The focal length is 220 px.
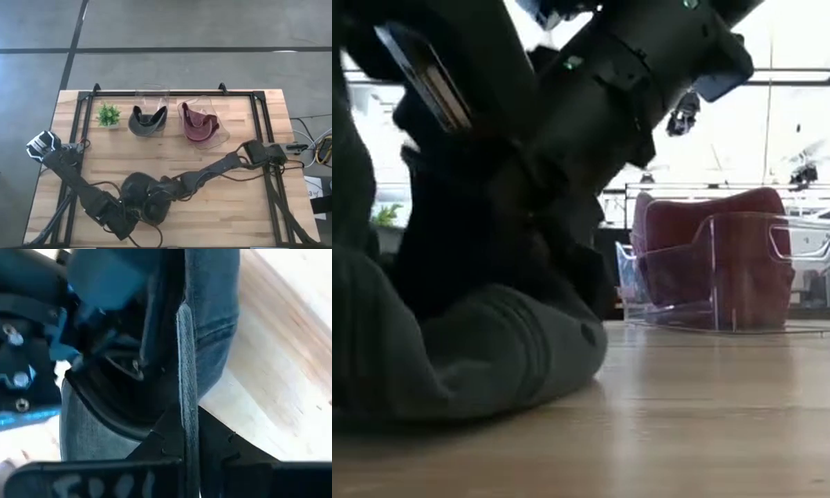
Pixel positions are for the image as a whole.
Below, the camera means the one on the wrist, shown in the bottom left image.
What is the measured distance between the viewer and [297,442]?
0.615 ft

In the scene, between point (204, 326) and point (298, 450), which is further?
point (298, 450)

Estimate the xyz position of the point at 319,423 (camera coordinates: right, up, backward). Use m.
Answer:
(0.126, -0.040, -0.179)

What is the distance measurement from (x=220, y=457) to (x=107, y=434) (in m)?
0.12

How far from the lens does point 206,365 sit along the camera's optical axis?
0.11m

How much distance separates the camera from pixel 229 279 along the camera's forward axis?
109 millimetres

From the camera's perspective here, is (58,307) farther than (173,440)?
Yes

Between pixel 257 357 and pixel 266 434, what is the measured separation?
6.8cm

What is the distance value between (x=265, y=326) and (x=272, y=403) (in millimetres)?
66

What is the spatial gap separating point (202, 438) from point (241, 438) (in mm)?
13

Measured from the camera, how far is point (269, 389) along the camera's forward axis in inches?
7.48

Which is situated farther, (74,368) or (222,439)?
(74,368)

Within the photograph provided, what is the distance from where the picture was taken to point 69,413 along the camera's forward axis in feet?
0.60

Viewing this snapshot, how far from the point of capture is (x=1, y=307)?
11.8 cm

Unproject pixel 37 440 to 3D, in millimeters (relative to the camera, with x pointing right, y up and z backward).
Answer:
(-179, -94, -310)

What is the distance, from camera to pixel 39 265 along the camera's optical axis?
5.09 inches

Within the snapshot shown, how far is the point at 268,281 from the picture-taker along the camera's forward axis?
179 mm
